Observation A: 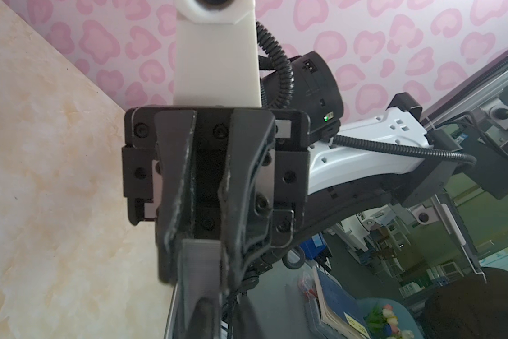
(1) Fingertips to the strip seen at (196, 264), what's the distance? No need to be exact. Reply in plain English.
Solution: Distance from the fingertips to the strip seen at (196, 264): 0.02 metres.
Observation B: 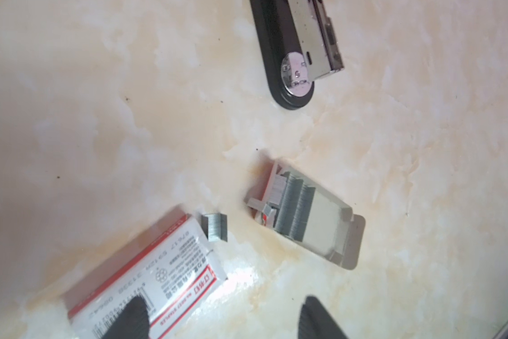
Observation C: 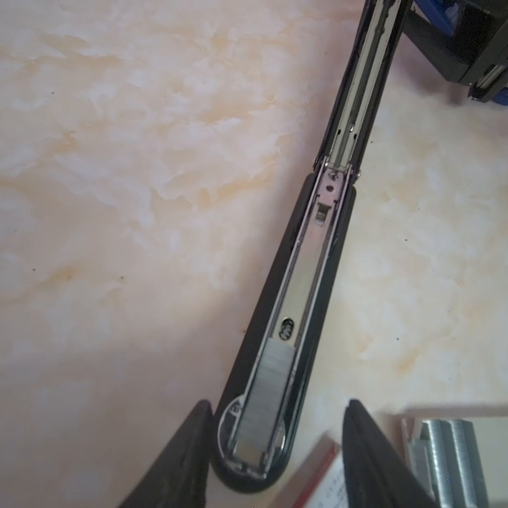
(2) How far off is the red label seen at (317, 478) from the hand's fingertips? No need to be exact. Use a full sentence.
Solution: The straight-line distance between the gripper tips and the red label seen at (317, 478) is 0.06 metres.
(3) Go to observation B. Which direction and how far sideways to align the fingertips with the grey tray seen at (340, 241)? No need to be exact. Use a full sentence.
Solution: The side-to-side move that centers the gripper on the grey tray seen at (340, 241) is 0.09 metres right.
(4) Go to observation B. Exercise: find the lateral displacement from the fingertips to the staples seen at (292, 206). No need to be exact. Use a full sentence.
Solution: The horizontal offset in the image from the tool tip to the staples seen at (292, 206) is 0.05 metres right.
